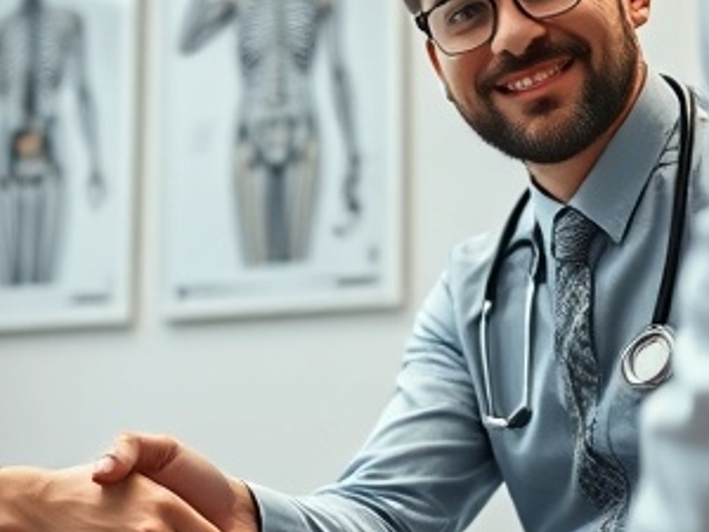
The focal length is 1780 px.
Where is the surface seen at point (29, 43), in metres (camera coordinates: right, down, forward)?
(-0.71, -0.48, 3.86)

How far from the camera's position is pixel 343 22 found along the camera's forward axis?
3.46 meters

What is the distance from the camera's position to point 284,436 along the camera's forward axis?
3445 mm

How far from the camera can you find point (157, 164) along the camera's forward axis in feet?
12.1

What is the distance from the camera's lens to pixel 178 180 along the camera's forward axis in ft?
11.9

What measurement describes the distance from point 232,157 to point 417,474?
1.79 m

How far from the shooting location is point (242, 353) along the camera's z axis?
3520 millimetres

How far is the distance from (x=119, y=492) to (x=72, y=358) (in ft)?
6.59

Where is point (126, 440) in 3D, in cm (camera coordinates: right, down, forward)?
(-23, 17, 175)

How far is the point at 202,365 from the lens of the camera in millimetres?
3568

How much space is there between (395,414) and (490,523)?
1.33 meters

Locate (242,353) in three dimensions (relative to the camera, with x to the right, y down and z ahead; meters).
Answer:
(-0.22, 0.17, 3.52)

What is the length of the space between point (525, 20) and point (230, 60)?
73.6 inches

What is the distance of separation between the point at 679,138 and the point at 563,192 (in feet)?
0.41

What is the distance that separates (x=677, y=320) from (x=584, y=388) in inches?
4.8

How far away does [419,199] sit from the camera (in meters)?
3.37

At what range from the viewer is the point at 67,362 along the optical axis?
3.74 metres

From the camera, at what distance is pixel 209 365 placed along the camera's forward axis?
3.56 metres
